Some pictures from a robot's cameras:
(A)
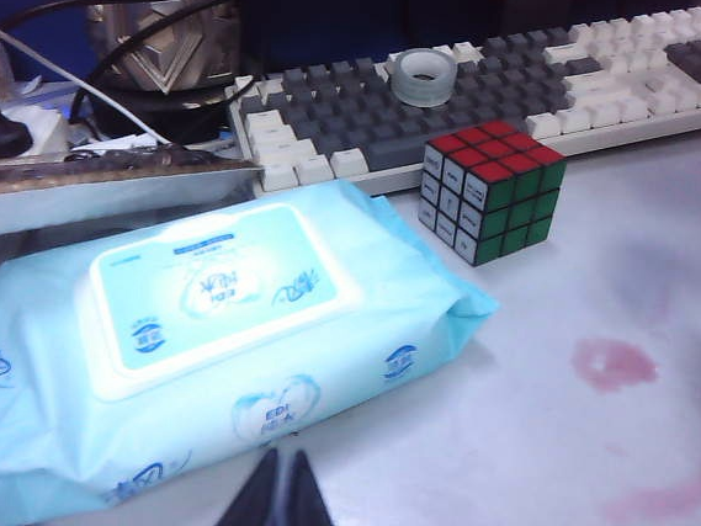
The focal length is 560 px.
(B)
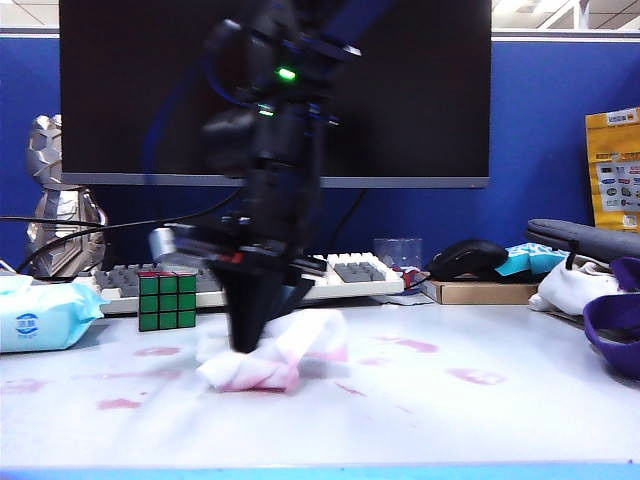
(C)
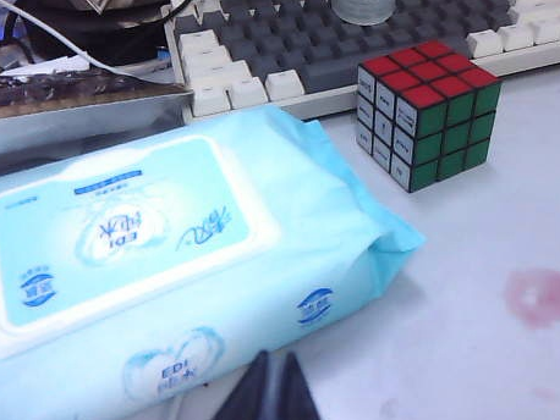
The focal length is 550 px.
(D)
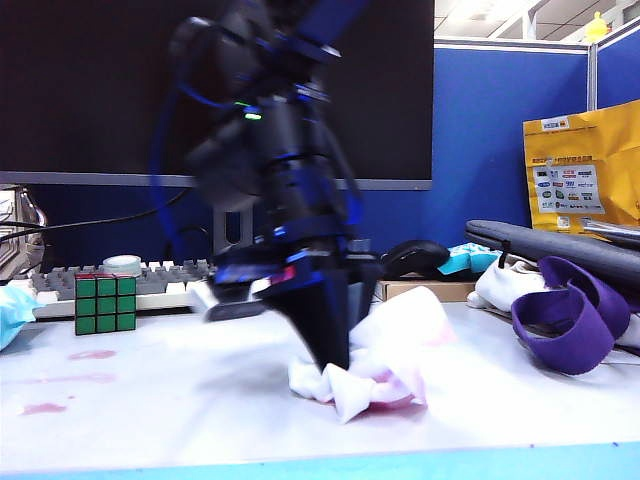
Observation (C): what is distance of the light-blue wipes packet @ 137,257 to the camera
roughly 20.6 centimeters
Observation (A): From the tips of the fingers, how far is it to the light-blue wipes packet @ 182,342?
roughly 12.5 centimeters
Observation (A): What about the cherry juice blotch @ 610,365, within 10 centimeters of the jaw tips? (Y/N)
N
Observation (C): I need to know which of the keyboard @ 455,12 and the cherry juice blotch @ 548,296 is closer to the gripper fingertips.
the cherry juice blotch
